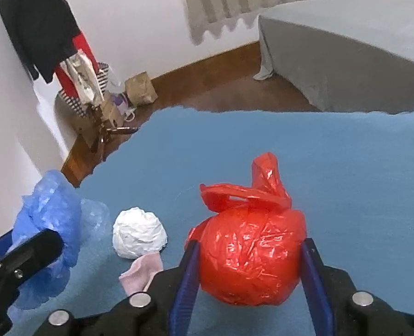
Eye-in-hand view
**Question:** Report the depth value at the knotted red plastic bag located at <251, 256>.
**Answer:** 11.3 cm

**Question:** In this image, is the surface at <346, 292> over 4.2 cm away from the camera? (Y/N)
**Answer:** Y

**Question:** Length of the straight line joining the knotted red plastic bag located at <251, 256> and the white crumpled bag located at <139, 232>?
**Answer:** 17.7 cm

